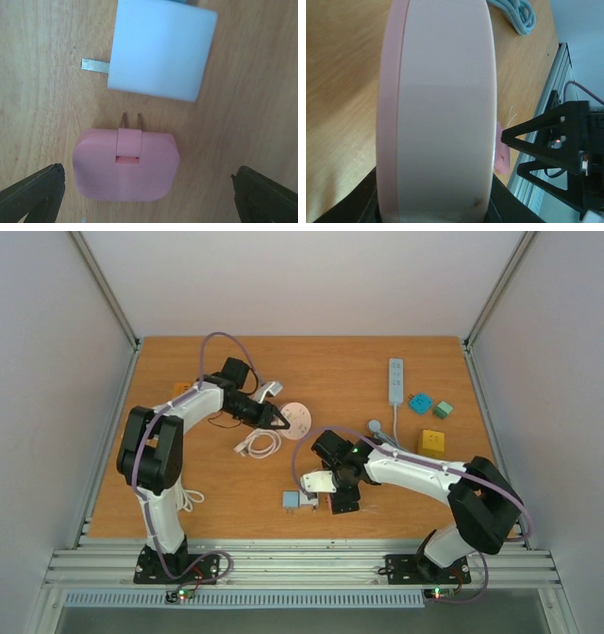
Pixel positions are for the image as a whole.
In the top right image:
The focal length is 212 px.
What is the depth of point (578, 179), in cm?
23.7
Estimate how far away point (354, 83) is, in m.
0.166
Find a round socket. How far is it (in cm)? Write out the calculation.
Location: (437, 104)
Edge pixels: (378, 104), (496, 107)
Apparent size = √((496 − 378)² + (107 − 104)²) = 118 px
True size ≈ 3.3 cm
Depth = focal length × true size / apparent size = 212 × 3.3 / 118 = 5.9 cm
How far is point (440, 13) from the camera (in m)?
0.067
